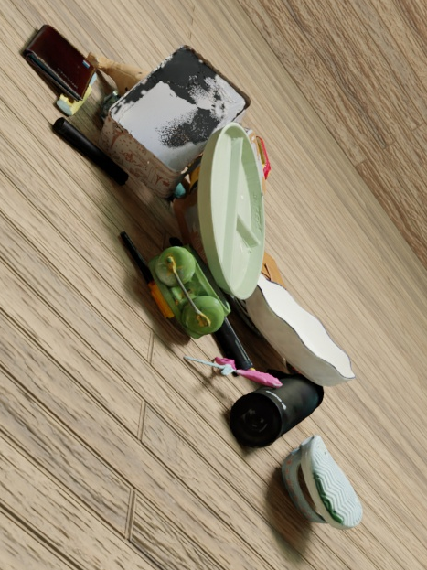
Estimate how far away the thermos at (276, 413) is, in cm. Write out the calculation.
Edge pixels: (238, 442), (307, 378)
Physical size parallel to the image plane ≈ 12.7 cm
Size in the image = √((307 − 238)² + (442 − 378)²) = 94 px
Focal length ≈ 840 px
Depth = focal length × physical size / size in the image = 840 × 12.7 / 94 = 113.5 cm
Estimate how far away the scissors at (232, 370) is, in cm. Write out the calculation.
Edge pixels: (184, 357), (281, 383)
Physical size parallel to the image plane ≈ 12.6 cm
Size in the image = √((281 − 184)² + (383 − 357)²) = 100 px
Depth = focal length × physical size / size in the image = 840 × 12.6 / 100 = 105.8 cm
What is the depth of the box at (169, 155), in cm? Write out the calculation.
Edge pixels: (92, 53), (202, 255)
Physical size parallel to the image plane ≈ 31.9 cm
Size in the image = √((202 − 92)² + (255 − 53)²) = 230 px
Depth = focal length × physical size / size in the image = 840 × 31.9 / 230 = 116.5 cm
